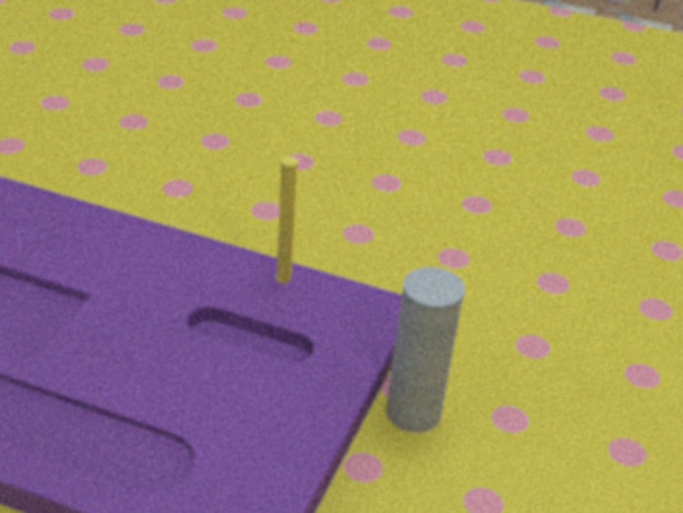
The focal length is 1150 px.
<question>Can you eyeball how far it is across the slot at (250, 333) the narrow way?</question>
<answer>0.015 m.</answer>
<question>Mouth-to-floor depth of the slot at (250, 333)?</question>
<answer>0.006 m.</answer>
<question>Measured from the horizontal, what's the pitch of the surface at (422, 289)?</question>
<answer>1 deg.</answer>
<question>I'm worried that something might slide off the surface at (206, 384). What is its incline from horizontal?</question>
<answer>0 deg.</answer>
